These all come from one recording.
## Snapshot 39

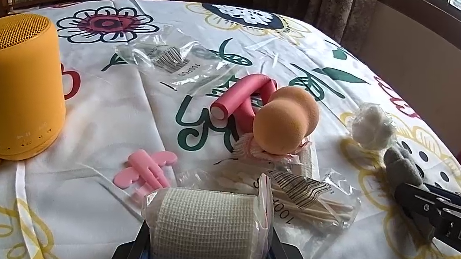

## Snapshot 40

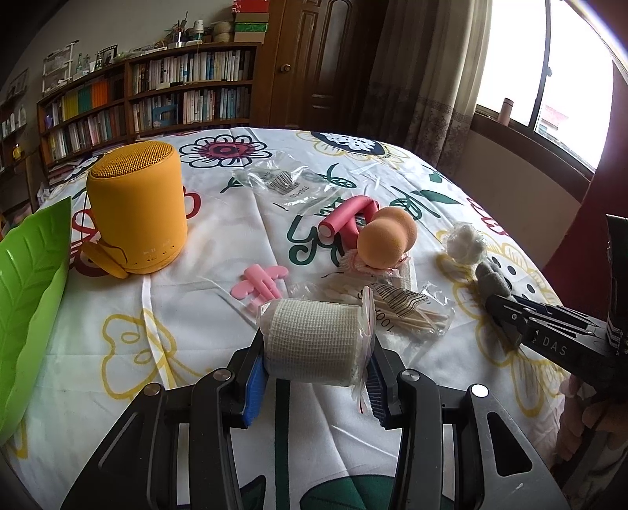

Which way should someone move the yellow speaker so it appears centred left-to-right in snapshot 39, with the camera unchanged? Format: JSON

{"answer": "right"}

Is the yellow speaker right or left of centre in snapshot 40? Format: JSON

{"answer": "left"}

